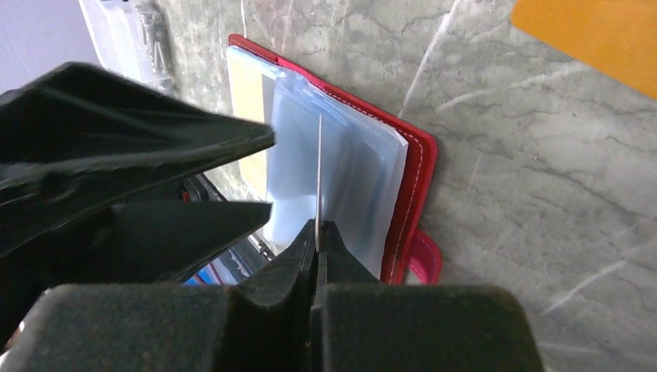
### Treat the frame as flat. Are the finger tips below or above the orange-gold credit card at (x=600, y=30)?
below

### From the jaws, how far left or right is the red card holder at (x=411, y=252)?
right: 38mm

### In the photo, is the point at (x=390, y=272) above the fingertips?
no

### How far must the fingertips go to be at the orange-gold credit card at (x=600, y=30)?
approx. 113mm

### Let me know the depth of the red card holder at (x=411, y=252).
approx. 138mm

